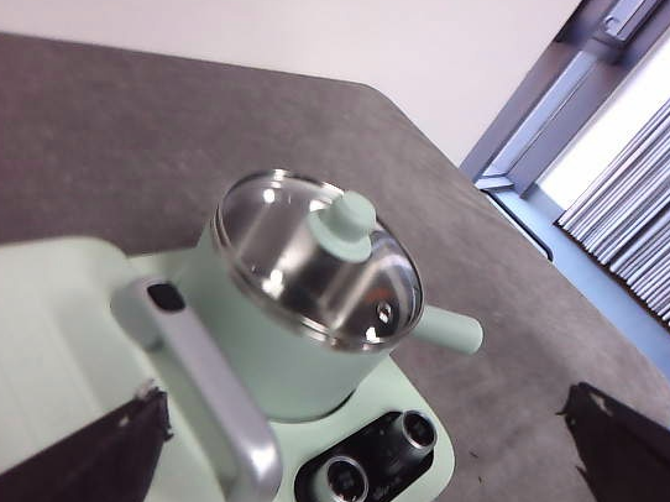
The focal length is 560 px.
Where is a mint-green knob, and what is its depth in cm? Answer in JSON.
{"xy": [341, 225], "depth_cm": 36.0}
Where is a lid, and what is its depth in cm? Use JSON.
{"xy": [305, 244], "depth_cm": 35.9}
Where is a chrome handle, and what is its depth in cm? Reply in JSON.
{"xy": [150, 306], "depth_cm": 30.0}
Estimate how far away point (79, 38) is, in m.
0.67
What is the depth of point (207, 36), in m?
0.79
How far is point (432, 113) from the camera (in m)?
1.38
